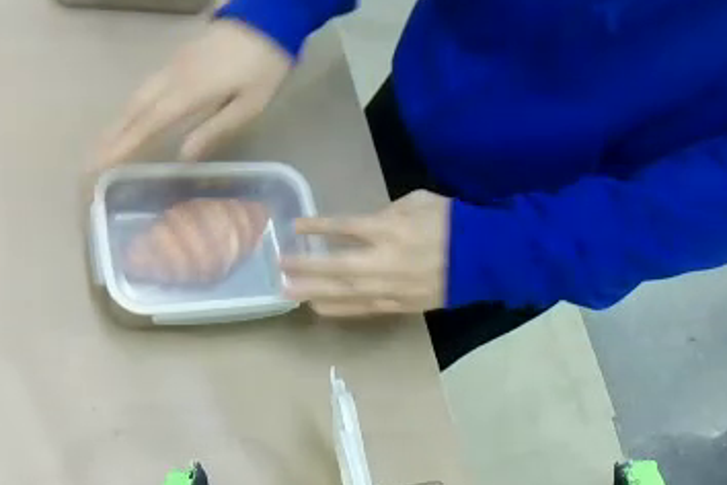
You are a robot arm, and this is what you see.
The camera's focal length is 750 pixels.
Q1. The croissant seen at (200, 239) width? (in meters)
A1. 0.071 m or so.

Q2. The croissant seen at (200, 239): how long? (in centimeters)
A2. Roughly 11.0 cm.

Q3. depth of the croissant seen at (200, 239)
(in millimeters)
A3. Depth: 612 mm.

